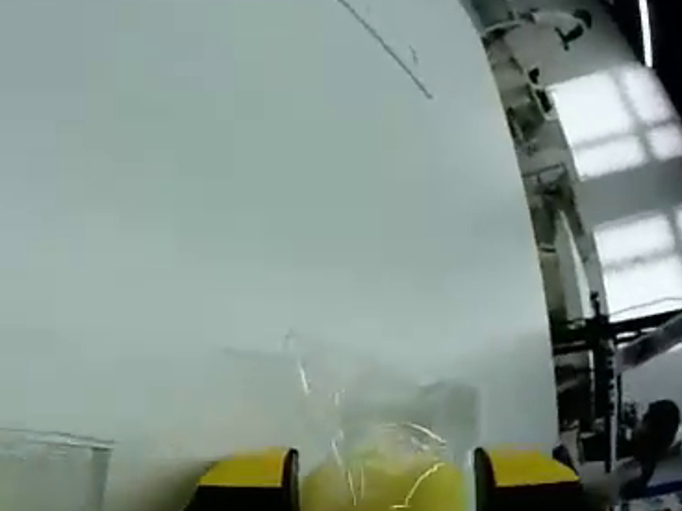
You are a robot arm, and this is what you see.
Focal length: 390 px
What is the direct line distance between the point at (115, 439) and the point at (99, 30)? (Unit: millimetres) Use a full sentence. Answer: The distance separating the point at (115, 439) and the point at (99, 30) is roughly 125 mm.
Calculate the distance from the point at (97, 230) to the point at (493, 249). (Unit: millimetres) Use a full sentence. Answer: A string stretched from the point at (97, 230) to the point at (493, 249) would measure 389 mm.
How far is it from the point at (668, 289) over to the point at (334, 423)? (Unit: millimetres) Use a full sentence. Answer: The Euclidean distance from the point at (668, 289) to the point at (334, 423) measures 4760 mm.
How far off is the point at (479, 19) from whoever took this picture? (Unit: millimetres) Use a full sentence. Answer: The distance from the camera to the point at (479, 19) is 2431 mm.
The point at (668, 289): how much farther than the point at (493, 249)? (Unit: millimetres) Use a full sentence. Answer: The depth gap between the point at (493, 249) and the farther point at (668, 289) is 2829 mm.
